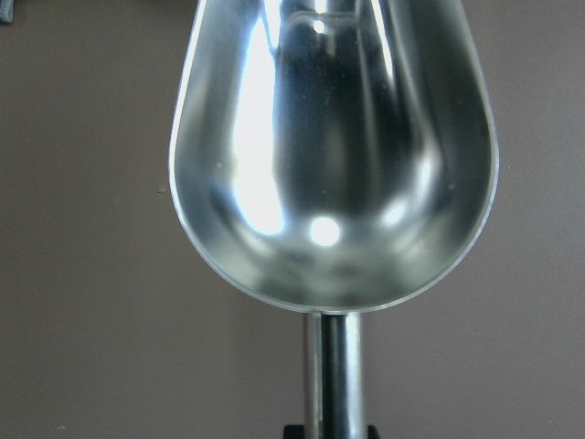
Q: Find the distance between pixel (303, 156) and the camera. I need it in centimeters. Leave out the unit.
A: 13.0
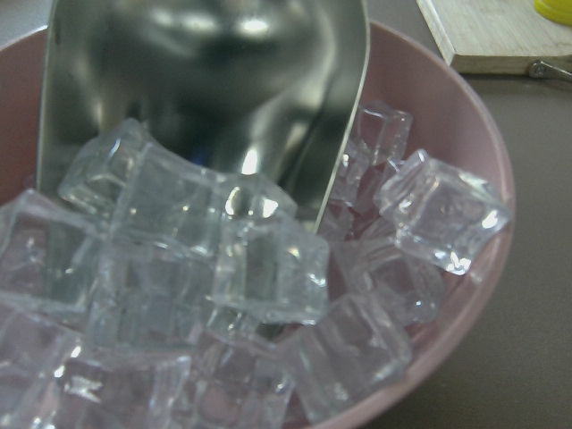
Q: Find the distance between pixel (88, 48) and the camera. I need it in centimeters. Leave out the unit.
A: 14.1
